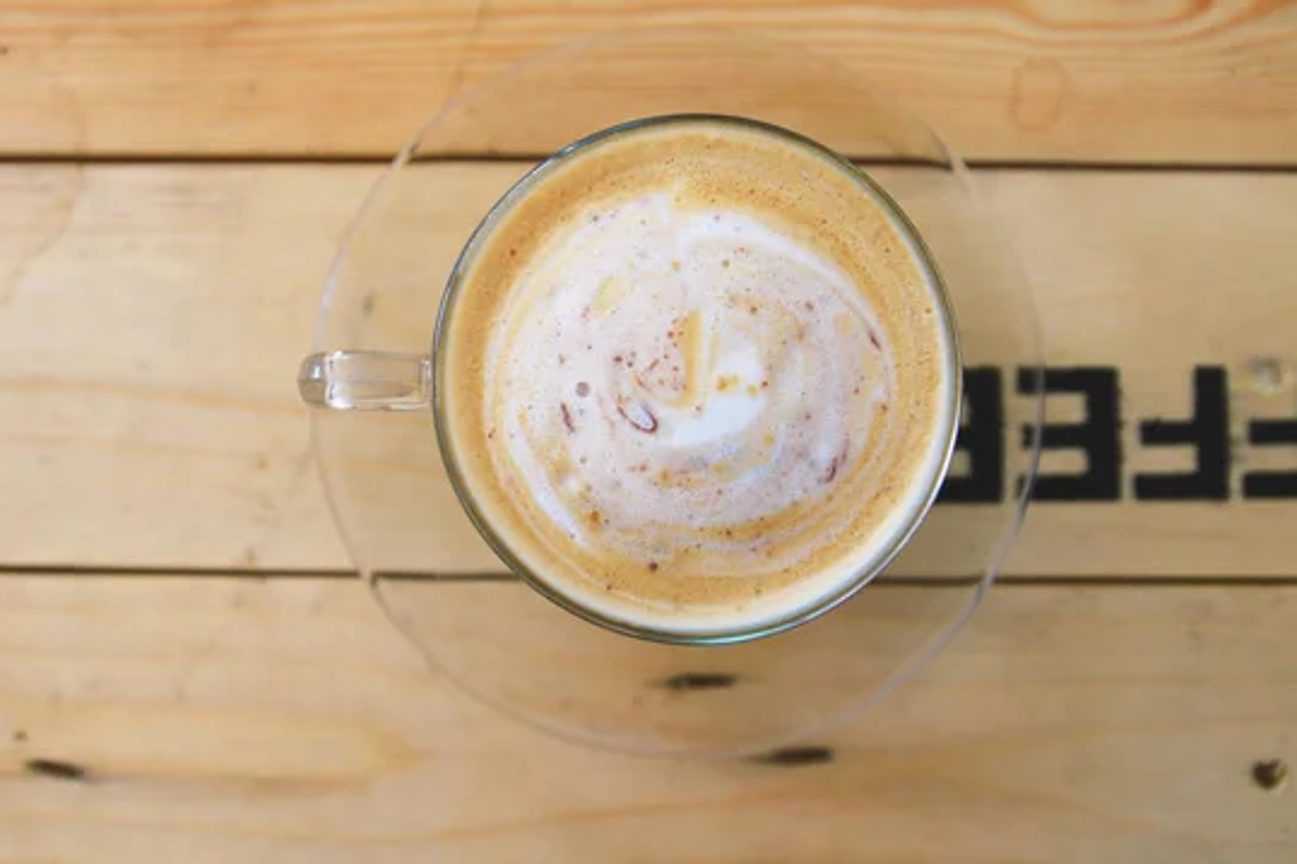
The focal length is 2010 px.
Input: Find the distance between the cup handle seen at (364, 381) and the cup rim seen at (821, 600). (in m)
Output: 0.092
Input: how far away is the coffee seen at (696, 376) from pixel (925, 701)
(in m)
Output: 0.083
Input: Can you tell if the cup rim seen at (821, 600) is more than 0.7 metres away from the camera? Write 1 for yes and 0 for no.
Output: 0
